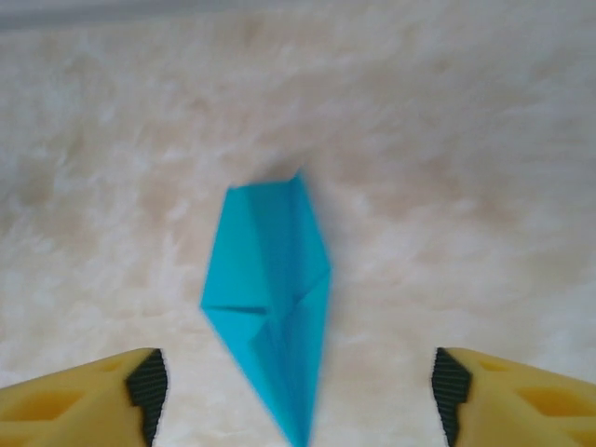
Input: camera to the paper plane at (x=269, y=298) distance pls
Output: 0.272 m.
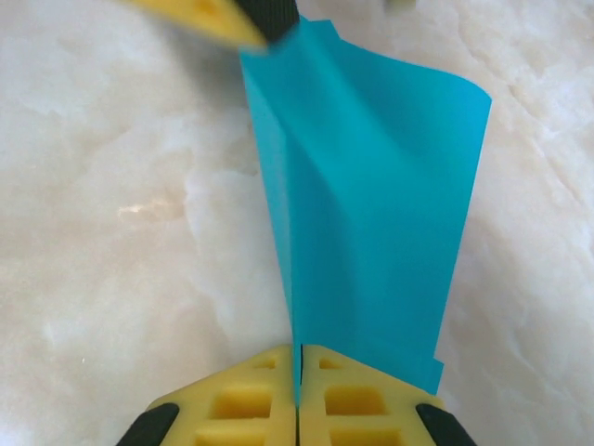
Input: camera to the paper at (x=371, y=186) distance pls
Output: 0.118 m.
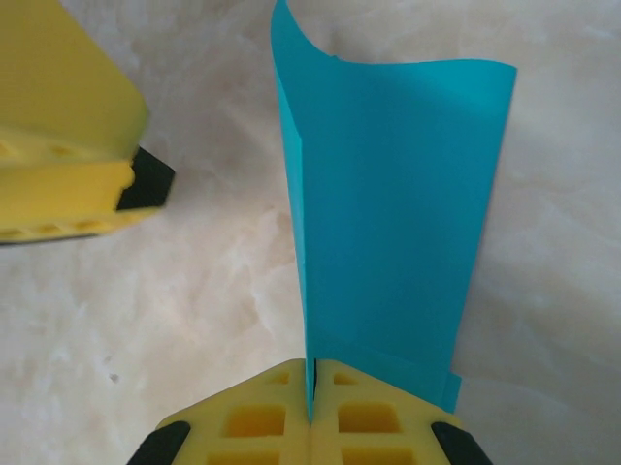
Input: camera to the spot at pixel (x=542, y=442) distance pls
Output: 0.094 m.
